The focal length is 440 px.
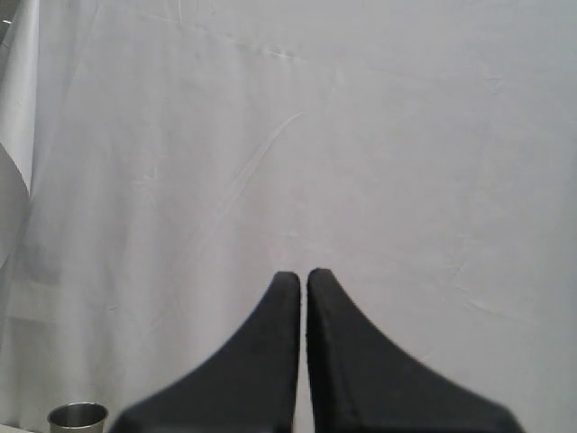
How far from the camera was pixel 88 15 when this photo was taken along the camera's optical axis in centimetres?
85.6

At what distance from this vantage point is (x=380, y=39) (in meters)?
0.80

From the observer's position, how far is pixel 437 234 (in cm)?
78.3

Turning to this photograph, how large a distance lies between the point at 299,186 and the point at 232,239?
0.16 m

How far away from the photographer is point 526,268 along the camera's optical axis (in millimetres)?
767

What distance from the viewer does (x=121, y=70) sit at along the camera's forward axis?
844mm

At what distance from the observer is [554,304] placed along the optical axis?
0.76 m

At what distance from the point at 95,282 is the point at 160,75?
409mm

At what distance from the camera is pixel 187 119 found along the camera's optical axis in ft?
2.71

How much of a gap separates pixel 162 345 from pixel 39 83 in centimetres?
55.5

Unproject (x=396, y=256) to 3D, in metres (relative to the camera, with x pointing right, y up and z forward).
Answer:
(0.192, -0.102, 0.787)

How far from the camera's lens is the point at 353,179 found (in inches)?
31.40

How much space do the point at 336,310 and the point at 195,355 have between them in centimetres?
78.4

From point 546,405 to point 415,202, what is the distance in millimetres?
394

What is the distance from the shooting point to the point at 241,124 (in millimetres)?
817

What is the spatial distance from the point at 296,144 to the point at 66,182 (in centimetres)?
44.6

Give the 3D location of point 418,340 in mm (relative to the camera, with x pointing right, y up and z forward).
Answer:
(226, -244, 772)

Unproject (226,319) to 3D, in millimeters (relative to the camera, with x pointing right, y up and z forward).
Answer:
(-111, -219, 808)
